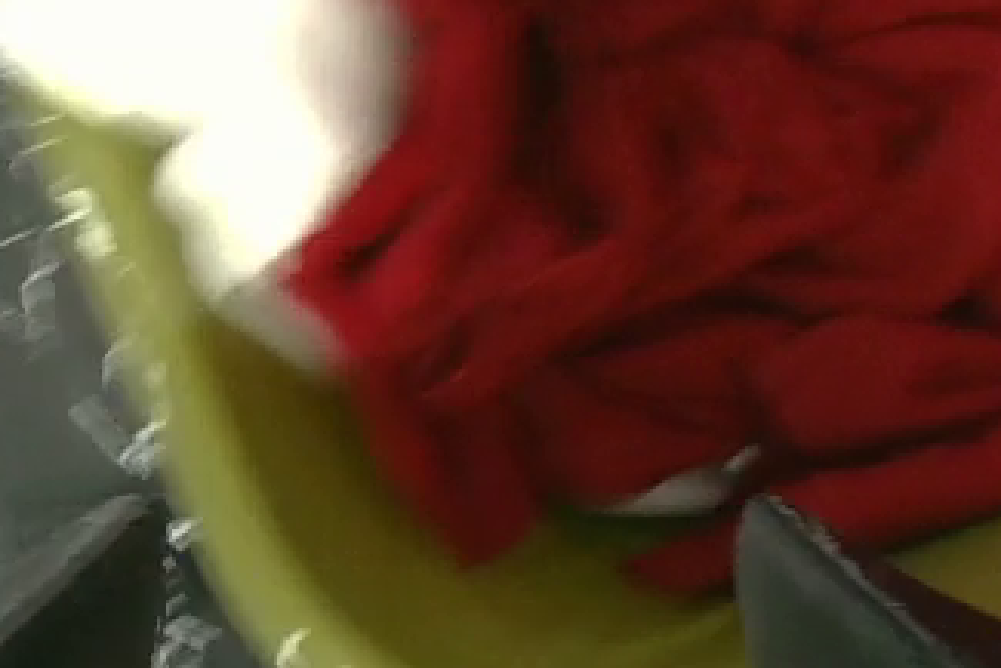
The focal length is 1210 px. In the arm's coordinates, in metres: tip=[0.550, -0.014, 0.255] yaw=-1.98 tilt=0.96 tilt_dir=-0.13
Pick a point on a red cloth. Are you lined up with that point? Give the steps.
Red cloth: at (919, 96)
Where the gripper would land if lowered vertically: (698, 471)
Gap right in the picture ~ 0.055 m
Gap up in the picture ~ 0.085 m
Picture right, in the arm's axes = (cos(yaw), sin(yaw)) = (cos(-1.98), sin(-1.98)) = (-0.398, -0.917)
Picture up, in the arm's axes = (-sin(yaw), cos(yaw)) = (0.917, -0.398)
Move = gap right * picture right + gap up * picture up = 0.055 * (-0.398, -0.917) + 0.085 * (0.917, -0.398) = (0.056, -0.084) m
Target = tip + move = (0.550, -0.014) + (0.056, -0.084) = (0.606, -0.098) m
Distance to move = sqrt(0.056**2 + (-0.084)**2) = 0.101 m
Lined up (within 0.02 m)? 0.101 >= 0.02, so no
